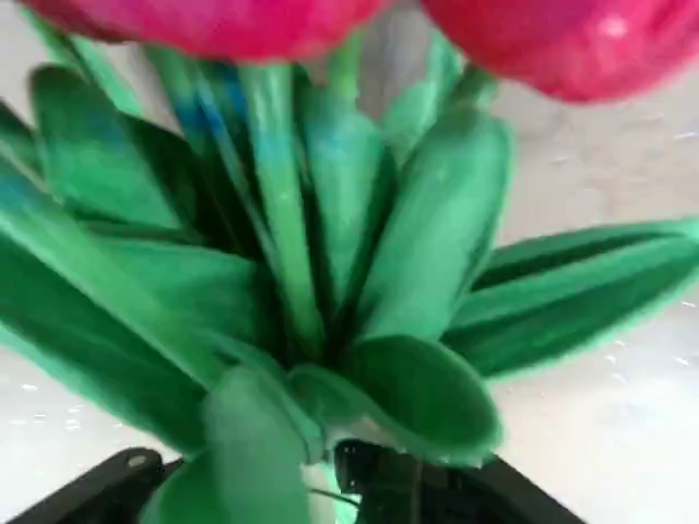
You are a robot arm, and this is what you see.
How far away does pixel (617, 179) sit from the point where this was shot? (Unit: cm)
~16cm
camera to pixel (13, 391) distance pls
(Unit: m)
~0.20m
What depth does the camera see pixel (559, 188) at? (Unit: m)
~0.16m
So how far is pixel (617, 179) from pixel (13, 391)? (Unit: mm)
~283mm
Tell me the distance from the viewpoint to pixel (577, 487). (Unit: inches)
~11in
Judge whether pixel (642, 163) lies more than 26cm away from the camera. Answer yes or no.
no
